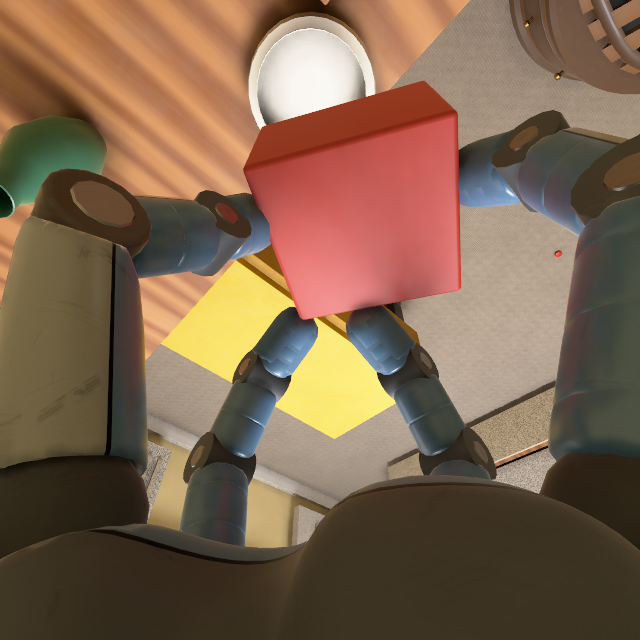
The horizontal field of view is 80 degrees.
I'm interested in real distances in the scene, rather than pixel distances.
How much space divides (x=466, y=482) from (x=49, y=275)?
0.07 m

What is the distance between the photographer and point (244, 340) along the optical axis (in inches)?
49.25

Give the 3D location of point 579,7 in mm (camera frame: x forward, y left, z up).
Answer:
(859, -584, 703)

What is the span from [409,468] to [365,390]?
1.32 meters

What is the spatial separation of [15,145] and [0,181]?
5.9 cm

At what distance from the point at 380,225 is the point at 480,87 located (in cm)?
135.9

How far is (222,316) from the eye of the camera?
118.7 cm

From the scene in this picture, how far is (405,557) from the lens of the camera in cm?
2.9

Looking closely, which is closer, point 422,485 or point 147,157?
point 422,485

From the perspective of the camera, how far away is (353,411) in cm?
148.3

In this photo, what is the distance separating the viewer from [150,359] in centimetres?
202.7

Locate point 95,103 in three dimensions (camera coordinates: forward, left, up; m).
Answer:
(0.474, 0.279, 0.269)

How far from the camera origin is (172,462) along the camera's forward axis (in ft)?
7.57

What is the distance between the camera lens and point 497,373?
2.04 meters

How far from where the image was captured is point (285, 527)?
2.59 meters

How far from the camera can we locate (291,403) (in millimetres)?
1458

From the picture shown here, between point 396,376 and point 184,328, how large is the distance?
1157 millimetres

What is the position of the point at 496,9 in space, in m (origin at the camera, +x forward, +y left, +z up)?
(1.079, -0.499, 0.877)

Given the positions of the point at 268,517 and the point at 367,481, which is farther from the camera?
the point at 367,481

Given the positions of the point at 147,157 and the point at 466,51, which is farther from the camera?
the point at 466,51

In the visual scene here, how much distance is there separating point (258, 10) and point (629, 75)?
1017 millimetres

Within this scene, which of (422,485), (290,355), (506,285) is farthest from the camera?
(506,285)

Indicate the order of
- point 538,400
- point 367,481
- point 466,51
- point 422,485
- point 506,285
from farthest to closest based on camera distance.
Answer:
point 367,481 > point 538,400 > point 506,285 > point 466,51 > point 422,485
